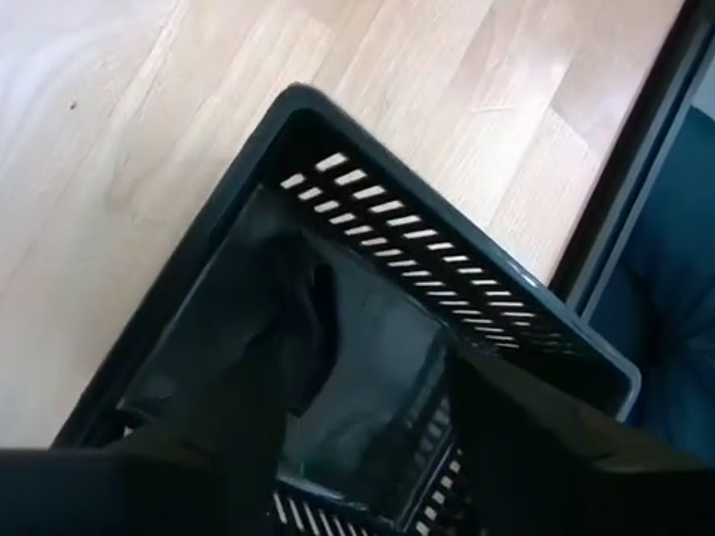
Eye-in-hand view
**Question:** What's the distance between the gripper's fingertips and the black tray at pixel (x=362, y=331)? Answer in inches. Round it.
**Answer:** It measures 3 inches.

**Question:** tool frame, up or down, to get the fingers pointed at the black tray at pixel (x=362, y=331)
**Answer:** Move down.

